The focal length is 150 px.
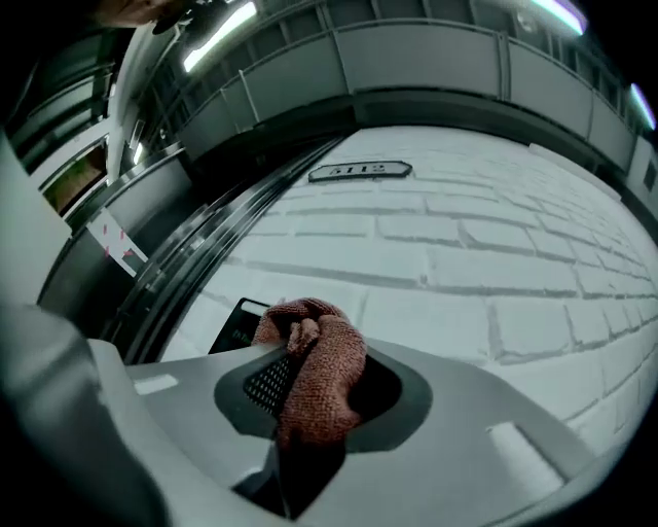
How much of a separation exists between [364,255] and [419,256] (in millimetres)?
63

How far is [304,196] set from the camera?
33.2cm

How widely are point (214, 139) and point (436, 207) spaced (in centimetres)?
275.5

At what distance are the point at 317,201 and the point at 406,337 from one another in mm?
275

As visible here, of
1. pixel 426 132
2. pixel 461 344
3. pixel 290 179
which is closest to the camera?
pixel 461 344

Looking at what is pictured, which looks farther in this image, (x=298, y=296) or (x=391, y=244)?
(x=391, y=244)

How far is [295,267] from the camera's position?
191 mm

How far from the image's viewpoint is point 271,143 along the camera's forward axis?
159.6 centimetres

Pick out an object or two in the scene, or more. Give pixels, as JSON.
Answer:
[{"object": "cloth", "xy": [317, 373]}]

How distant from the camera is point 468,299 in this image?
115mm

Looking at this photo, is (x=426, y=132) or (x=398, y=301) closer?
(x=398, y=301)

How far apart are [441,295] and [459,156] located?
0.565m

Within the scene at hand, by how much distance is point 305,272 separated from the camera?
18.2 cm

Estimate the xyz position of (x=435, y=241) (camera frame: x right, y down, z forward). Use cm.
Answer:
(13.2, -2.4, 16.9)

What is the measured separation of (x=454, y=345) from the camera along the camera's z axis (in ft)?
0.312

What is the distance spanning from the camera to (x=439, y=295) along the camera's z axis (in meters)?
0.126

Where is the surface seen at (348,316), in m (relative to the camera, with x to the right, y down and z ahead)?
(0.018, 0.050, 0.135)

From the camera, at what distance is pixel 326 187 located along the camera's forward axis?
33.6 centimetres
